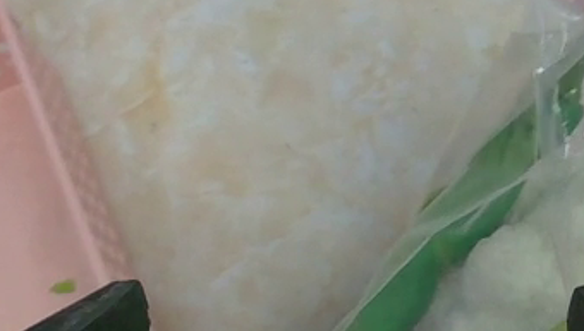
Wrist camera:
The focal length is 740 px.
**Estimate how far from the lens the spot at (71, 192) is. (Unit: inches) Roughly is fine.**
14 in

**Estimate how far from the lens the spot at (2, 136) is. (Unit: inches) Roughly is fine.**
18 in

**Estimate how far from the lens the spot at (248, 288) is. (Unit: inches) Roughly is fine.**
16 in

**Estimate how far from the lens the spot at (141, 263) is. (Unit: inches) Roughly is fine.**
16 in

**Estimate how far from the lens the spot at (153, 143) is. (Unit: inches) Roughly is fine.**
17 in

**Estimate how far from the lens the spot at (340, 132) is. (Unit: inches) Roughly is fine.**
17 in

